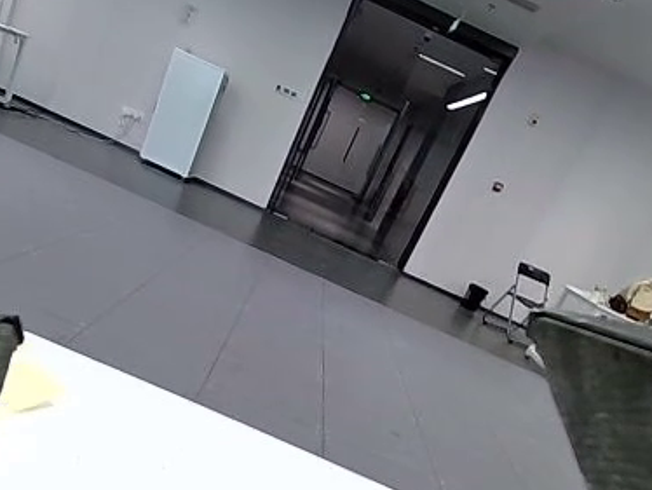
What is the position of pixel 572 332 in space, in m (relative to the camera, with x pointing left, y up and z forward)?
(-0.039, -0.014, 0.083)

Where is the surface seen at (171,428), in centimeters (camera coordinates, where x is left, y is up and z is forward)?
(11.8, -13.9, 38.3)

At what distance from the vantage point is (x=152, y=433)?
0.367 m

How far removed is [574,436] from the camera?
0.084 meters

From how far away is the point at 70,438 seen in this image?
0.326 m

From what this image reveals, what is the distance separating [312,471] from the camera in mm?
411

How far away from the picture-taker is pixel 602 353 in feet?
0.247

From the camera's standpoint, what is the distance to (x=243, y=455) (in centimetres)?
38.9

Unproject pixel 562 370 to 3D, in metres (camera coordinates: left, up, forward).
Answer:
(-0.039, -0.021, 0.086)

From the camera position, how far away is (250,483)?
362 mm

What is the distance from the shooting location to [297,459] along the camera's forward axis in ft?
1.368

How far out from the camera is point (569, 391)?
84 mm
